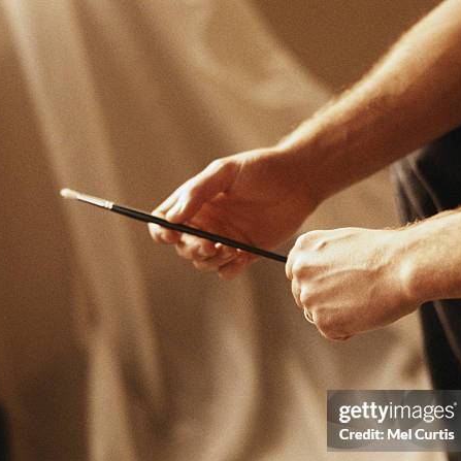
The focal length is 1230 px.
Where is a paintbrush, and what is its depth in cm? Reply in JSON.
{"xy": [169, 224], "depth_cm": 101.6}
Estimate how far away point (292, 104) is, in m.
1.303
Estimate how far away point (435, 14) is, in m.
1.086
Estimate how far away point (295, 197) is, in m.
1.099
